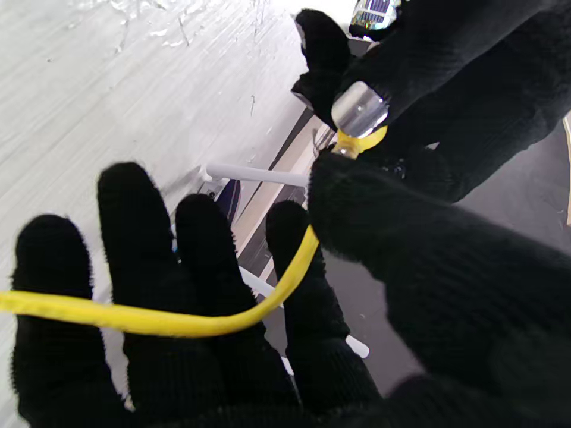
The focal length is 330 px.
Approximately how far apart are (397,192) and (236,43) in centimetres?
27.7

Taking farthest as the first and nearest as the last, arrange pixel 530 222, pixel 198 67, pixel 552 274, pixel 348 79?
pixel 530 222 > pixel 198 67 > pixel 348 79 > pixel 552 274

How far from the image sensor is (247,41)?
314 mm

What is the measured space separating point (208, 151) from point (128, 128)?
0.424 ft

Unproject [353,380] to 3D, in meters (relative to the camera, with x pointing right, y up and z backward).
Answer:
(0.021, -0.052, -0.101)

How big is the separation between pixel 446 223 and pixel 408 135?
0.099 metres

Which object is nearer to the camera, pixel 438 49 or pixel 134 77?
pixel 438 49

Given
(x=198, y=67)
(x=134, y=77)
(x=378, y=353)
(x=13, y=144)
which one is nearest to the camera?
(x=13, y=144)

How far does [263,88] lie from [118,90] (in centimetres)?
24.9

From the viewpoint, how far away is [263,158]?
0.540 metres

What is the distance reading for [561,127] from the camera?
0.791 m

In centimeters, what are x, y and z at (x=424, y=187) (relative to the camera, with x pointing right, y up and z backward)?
(5.9, 1.1, -14.2)

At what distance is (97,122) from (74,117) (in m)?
0.016

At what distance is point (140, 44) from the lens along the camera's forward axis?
0.185 metres

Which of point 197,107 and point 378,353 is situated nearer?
point 197,107

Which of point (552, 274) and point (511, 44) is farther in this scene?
point (511, 44)

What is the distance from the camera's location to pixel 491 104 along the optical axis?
0.135 m

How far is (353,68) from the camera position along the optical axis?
109mm

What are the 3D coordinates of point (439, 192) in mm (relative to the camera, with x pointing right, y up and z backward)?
(66, 9, -143)

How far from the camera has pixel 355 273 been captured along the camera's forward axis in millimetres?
552

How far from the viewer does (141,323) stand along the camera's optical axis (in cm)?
7.8

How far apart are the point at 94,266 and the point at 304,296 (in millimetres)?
182

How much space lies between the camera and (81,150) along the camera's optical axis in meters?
0.173
